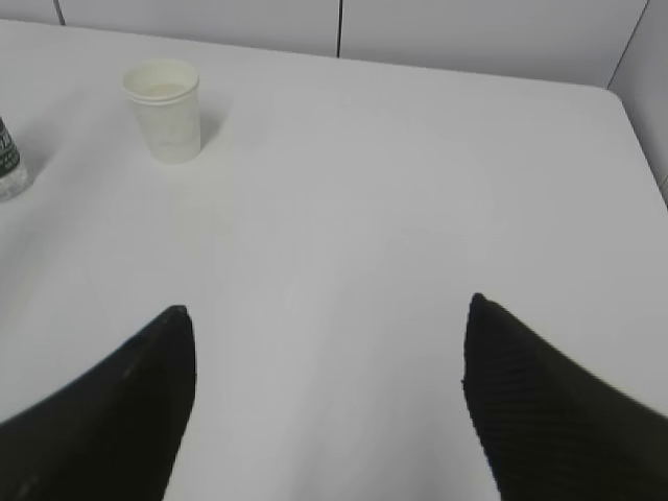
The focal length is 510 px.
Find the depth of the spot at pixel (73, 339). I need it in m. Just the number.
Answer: 0.380
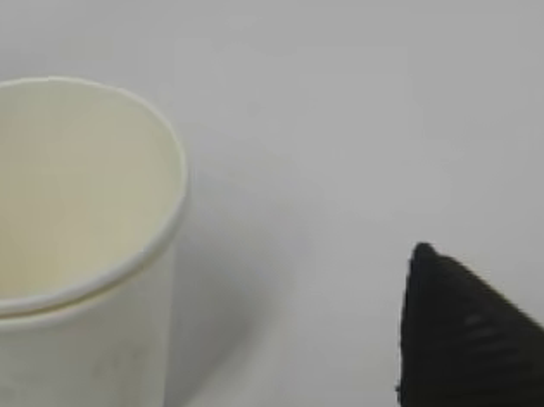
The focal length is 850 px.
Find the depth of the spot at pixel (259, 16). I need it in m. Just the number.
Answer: 0.394
